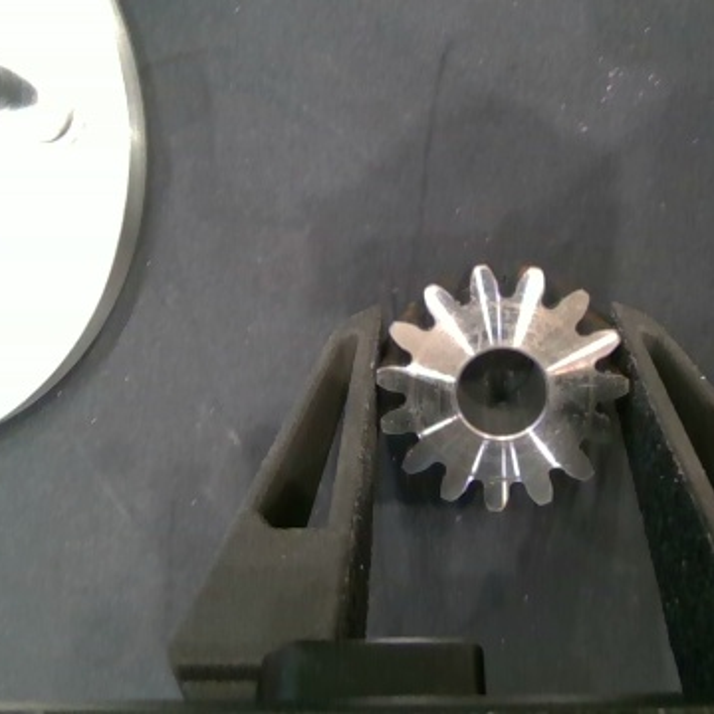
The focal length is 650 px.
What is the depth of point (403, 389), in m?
0.112
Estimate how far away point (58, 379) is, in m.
0.138
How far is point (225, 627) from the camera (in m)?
0.066
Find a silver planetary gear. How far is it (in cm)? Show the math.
Location: (502, 385)
Edges: (450, 498), (543, 277)
Span in the image = √((543 - 450)² + (498 - 277)²) = 240 px
Actual span ≈ 4.2 cm
Depth = focal length × actual span / span in the image = 650 × 4.2 / 240 = 11.4 cm
